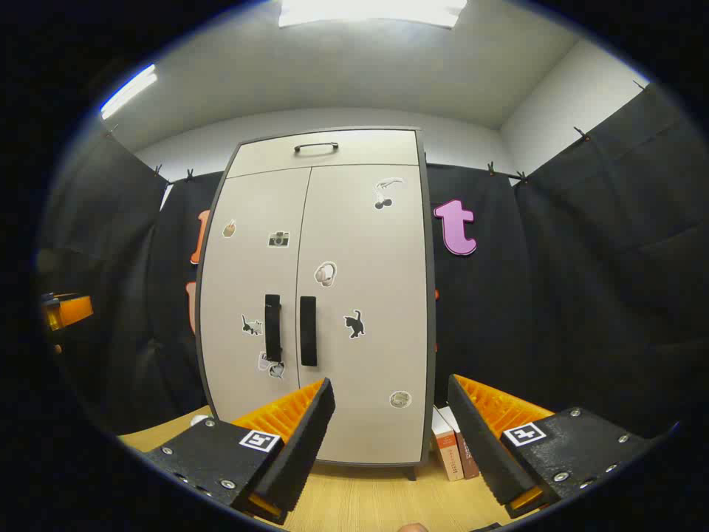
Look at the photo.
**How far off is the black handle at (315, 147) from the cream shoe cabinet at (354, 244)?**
0.351 metres

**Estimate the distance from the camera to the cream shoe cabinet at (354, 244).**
0.488 metres

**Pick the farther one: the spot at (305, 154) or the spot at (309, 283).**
The spot at (305, 154)

